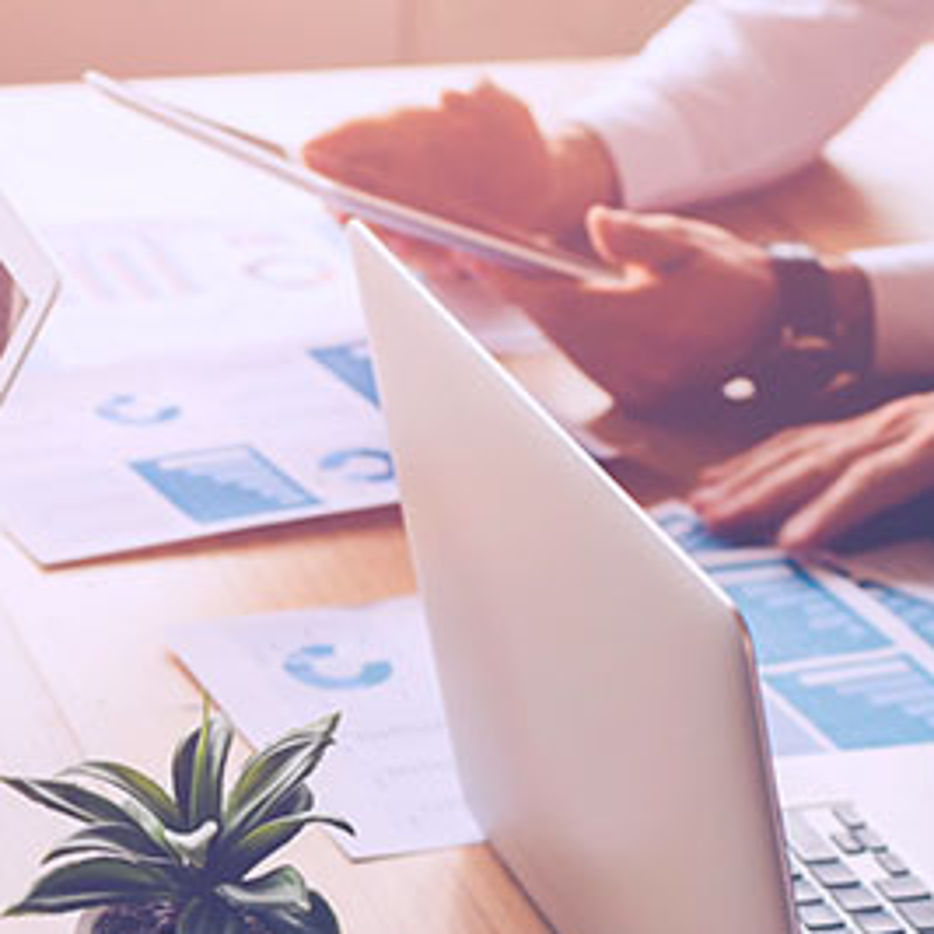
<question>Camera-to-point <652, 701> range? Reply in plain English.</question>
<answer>1.30 m, roughly.</answer>
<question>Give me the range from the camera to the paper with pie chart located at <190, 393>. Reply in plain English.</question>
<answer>It's about 1.83 m away.</answer>
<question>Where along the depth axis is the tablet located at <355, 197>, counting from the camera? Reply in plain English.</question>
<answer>Around 1.81 m.</answer>
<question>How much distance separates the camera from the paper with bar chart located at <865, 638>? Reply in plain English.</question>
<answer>The camera is 1.66 m from the paper with bar chart located at <865, 638>.</answer>
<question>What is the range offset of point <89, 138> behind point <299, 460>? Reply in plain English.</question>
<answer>Depth difference is 0.30 m.</answer>
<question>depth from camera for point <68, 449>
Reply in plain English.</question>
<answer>Maybe 1.76 m.</answer>
